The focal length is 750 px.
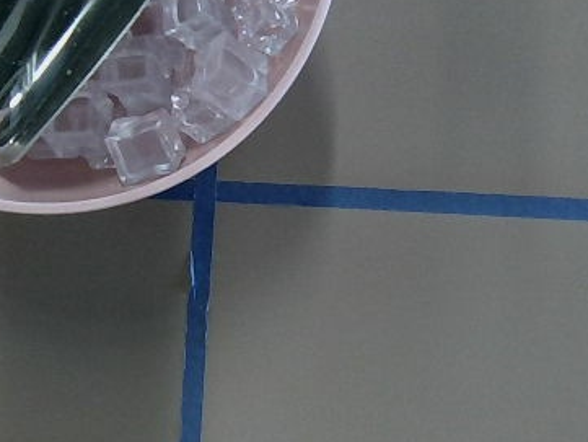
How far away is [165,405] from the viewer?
34.2 centimetres

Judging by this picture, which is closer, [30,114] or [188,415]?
[30,114]

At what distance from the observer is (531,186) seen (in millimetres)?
349

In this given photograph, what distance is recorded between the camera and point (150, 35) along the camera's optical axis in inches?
11.85

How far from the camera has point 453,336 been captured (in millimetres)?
345

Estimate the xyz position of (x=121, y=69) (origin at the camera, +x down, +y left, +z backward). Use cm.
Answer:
(-6.0, 6.9, -30.0)

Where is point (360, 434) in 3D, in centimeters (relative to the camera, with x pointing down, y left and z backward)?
(9.8, -3.1, -34.2)

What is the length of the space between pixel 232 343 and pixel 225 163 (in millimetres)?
83

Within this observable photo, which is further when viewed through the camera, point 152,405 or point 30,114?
point 152,405

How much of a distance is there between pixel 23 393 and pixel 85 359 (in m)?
0.03

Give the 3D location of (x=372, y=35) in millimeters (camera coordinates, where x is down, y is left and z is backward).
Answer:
(-85, -36, -352)

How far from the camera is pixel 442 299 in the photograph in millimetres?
346

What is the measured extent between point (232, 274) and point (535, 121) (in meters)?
0.15

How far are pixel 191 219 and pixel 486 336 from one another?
0.14m

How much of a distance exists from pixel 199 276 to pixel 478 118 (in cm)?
14.7

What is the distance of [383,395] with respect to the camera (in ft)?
1.13

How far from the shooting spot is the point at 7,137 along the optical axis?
0.923ft

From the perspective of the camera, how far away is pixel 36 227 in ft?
1.14

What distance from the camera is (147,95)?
30.3 centimetres

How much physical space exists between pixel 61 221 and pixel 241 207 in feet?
0.28
